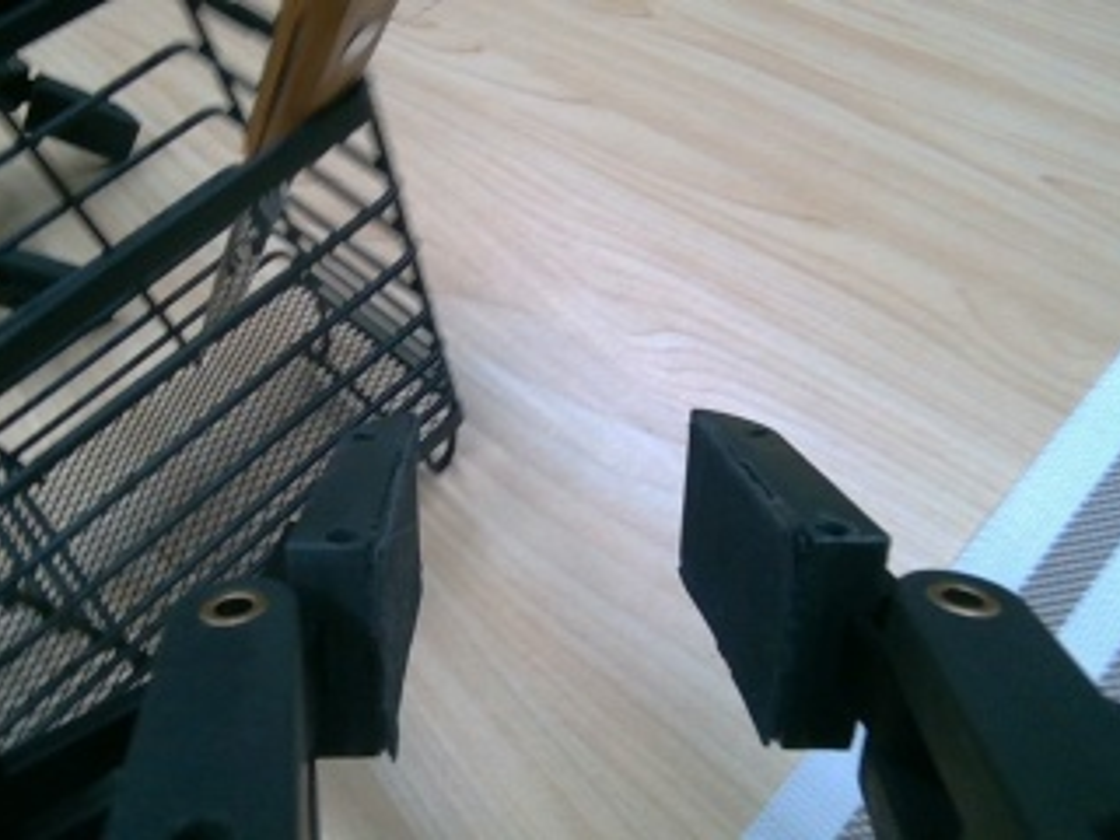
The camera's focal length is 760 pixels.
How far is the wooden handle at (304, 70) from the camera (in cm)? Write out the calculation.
Real span: about 1.2 cm
Edges: (268, 59), (348, 85)
Apparent span = sqrt((348 - 268)^2 + (85 - 59)^2) = 84 px
Depth = focal length * real span / apparent span = 760 * 1.2 / 84 = 10.9 cm
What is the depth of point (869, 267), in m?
0.246
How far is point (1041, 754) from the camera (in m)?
0.051
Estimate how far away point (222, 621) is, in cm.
6.7
